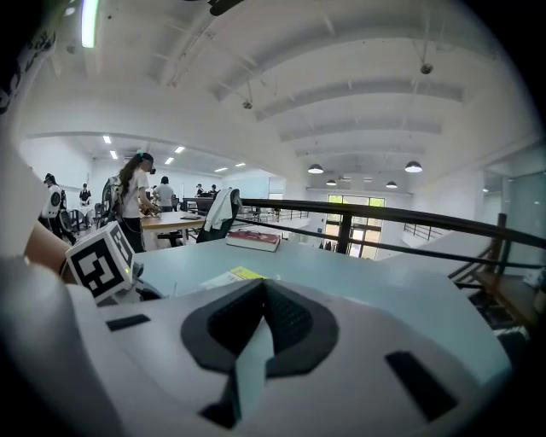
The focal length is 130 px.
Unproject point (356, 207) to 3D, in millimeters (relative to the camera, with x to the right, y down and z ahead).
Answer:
(537, -64, 705)

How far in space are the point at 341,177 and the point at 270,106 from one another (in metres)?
4.612

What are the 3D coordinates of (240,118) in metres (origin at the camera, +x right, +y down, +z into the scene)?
(-0.840, -2.939, 3.196)

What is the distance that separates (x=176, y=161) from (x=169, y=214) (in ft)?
15.937

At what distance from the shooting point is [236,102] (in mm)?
2676

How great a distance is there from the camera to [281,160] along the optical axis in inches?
203.96

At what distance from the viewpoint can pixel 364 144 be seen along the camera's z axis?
3926 millimetres

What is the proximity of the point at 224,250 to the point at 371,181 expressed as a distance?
711.0cm

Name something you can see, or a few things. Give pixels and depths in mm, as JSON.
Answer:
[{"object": "book", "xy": [231, 276], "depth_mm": 373}]

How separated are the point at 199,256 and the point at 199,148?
9.975 feet

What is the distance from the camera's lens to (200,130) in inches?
96.70

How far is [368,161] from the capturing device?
470.7 centimetres

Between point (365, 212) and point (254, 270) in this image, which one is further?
point (365, 212)

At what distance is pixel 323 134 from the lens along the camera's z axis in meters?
3.872

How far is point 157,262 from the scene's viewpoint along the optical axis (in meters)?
0.396

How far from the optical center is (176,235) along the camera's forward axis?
1106 millimetres

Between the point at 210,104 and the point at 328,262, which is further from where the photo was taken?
the point at 210,104

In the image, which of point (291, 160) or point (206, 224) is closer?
point (206, 224)
